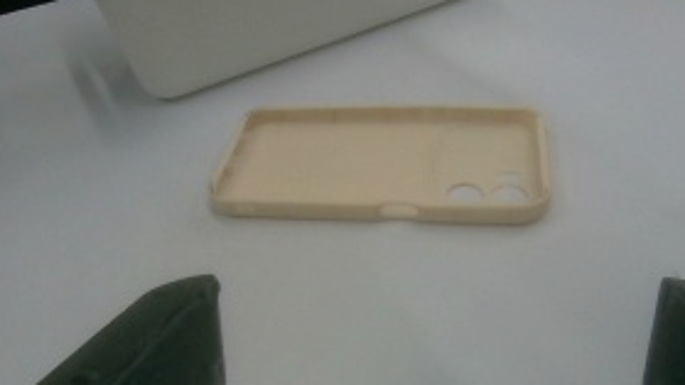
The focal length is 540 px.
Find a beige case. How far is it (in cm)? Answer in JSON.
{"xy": [354, 163], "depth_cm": 28.6}
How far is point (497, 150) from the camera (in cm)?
28.3
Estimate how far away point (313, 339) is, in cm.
21.8
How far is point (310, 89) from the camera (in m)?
0.34
